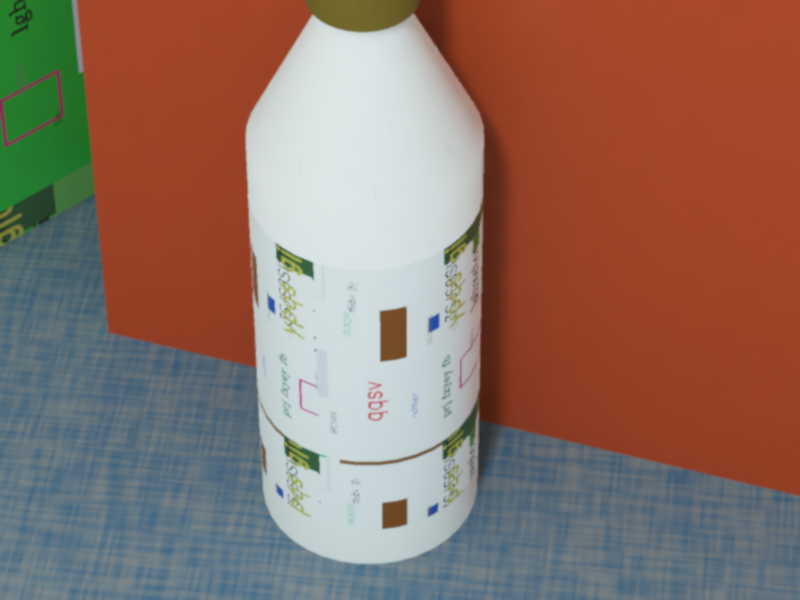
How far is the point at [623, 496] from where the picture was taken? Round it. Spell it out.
thirty-seven inches
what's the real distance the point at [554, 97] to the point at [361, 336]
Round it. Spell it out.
three inches
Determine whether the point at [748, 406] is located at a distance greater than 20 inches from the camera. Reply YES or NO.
YES
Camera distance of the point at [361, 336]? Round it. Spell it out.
thirty-four inches
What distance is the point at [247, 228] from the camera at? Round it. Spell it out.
thirty-seven inches
